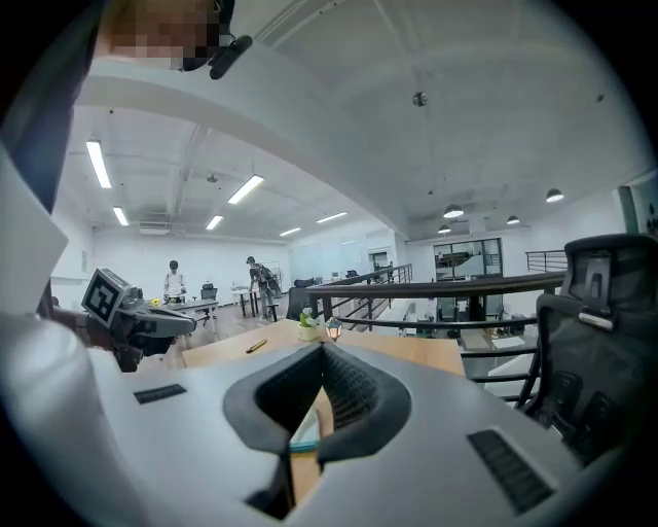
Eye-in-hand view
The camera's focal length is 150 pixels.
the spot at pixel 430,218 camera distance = 5.2 meters
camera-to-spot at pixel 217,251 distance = 4.9 meters
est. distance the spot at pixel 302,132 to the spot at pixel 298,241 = 4.6 meters
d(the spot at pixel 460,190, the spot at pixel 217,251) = 8.2 meters
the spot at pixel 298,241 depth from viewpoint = 5.6 meters
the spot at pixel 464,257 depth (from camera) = 4.8 meters
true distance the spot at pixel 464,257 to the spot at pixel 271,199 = 7.0 meters
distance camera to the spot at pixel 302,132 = 1.1 meters
